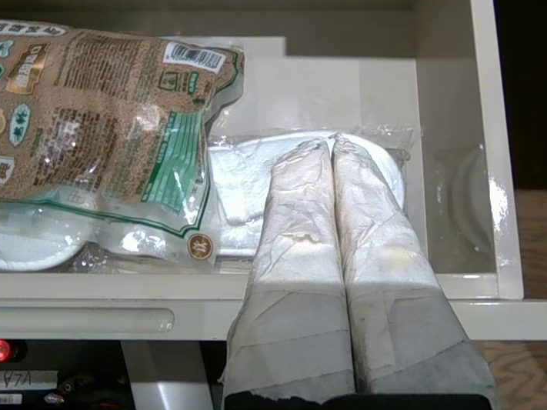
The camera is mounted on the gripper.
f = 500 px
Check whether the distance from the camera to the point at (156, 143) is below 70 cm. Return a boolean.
True
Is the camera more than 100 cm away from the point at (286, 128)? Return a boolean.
False
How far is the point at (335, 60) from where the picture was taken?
From where the picture was taken, the point at (335, 60) is about 47.9 cm away.
